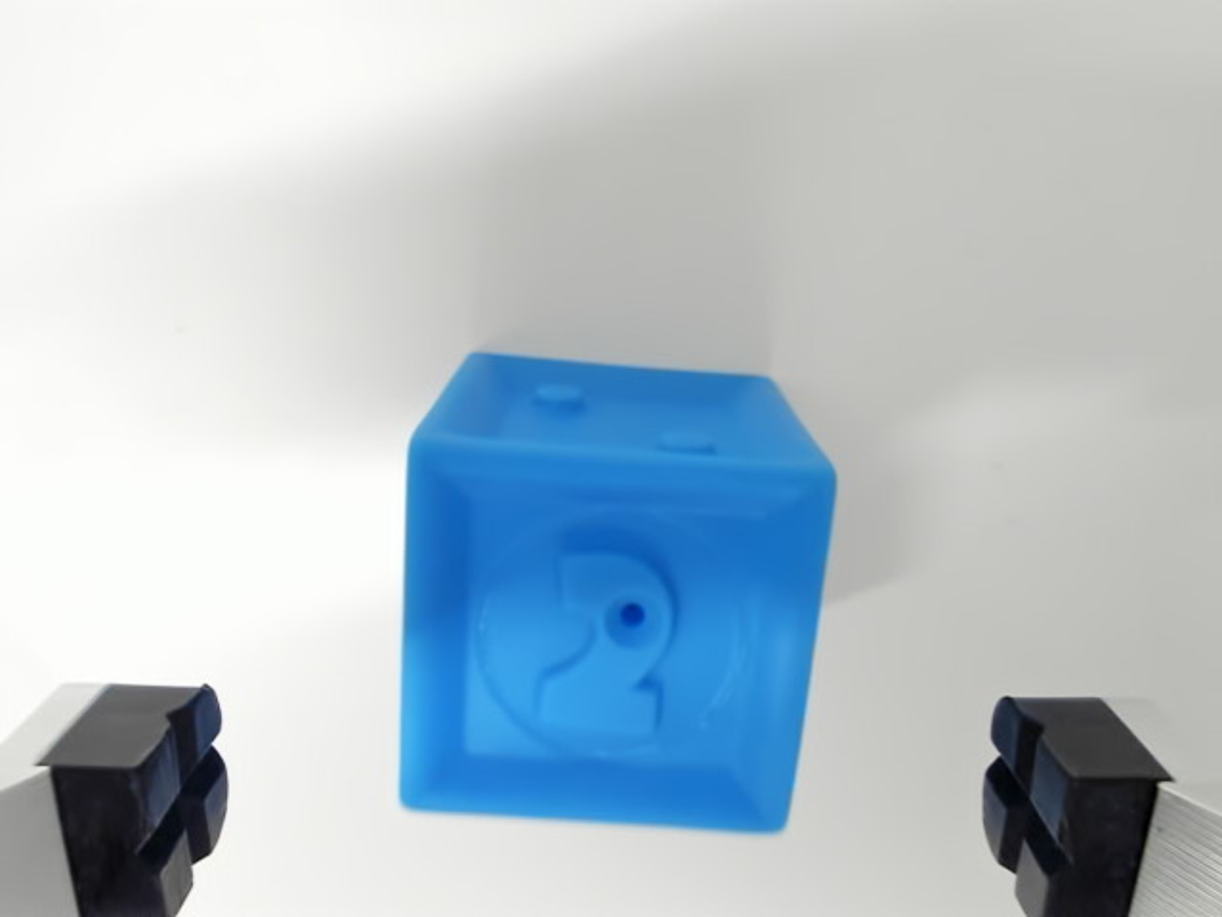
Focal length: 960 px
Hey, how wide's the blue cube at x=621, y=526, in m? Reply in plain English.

To fit around the blue cube at x=621, y=526, the fingers should spread 0.052 m.

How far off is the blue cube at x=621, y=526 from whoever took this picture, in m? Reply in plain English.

From where the picture was taken, the blue cube at x=621, y=526 is about 0.124 m away.

